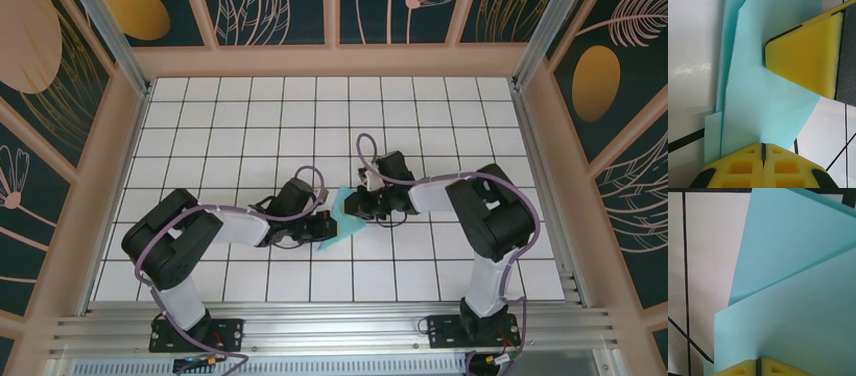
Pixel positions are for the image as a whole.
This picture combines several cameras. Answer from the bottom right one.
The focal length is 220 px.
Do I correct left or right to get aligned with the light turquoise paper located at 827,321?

Right.

